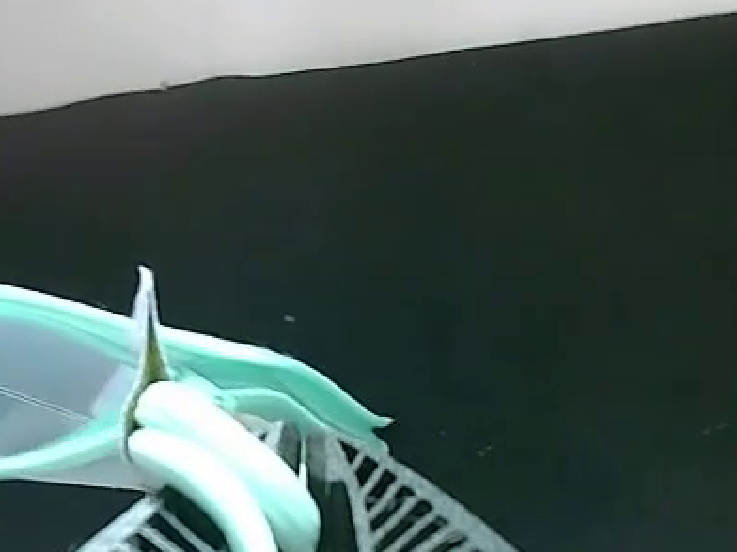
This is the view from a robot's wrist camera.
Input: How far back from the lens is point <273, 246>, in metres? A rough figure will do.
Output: 0.49 m.
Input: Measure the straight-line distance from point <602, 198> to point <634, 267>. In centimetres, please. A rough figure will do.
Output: 5 cm.
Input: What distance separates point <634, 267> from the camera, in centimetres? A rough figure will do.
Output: 41 cm.
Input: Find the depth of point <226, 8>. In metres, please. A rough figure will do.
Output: 0.54 m.
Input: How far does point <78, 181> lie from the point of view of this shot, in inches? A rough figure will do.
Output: 23 in.
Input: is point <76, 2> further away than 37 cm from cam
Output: Yes.
